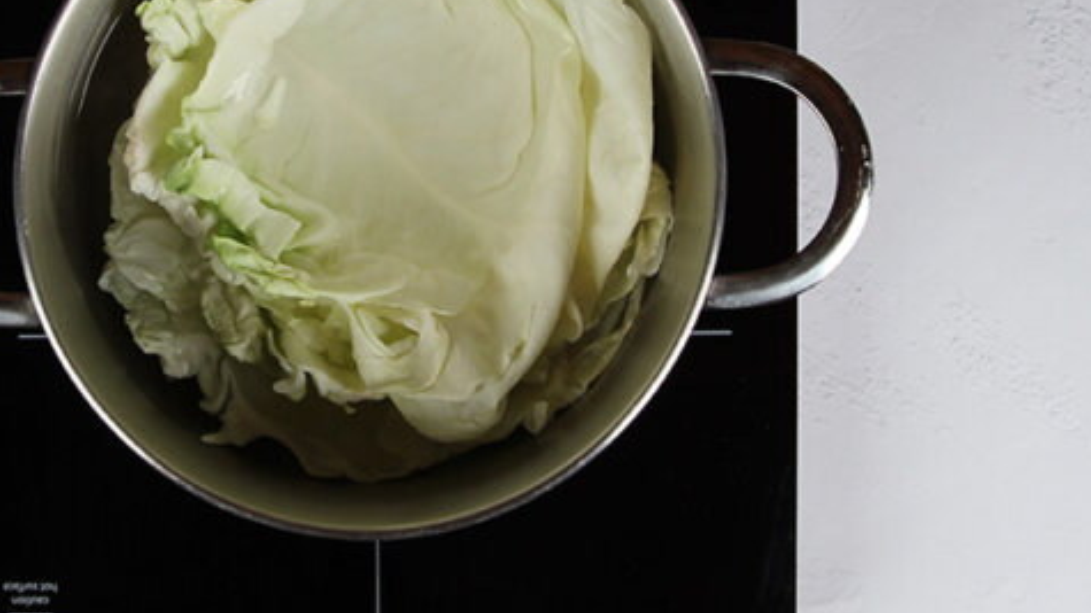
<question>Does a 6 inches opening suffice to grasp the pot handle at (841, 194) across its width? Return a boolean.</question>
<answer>true</answer>
